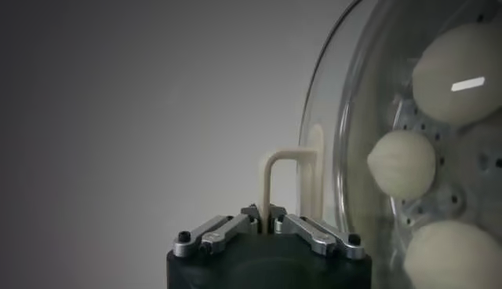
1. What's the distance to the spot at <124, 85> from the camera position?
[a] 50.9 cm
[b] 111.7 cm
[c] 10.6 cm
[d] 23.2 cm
[a]
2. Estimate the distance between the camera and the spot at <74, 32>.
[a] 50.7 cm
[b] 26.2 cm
[a]
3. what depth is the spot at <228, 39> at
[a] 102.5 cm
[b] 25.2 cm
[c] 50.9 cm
[c]
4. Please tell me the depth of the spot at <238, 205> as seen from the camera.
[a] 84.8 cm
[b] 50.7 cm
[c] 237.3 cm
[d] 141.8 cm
[b]
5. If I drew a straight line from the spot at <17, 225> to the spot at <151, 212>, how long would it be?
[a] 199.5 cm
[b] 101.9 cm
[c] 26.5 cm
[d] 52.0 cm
[c]
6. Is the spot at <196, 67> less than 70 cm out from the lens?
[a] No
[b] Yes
[b]
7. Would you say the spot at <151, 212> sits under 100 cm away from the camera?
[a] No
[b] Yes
[b]
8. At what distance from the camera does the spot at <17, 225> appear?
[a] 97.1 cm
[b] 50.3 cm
[b]
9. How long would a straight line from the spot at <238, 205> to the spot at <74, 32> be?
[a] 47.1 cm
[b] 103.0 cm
[a]
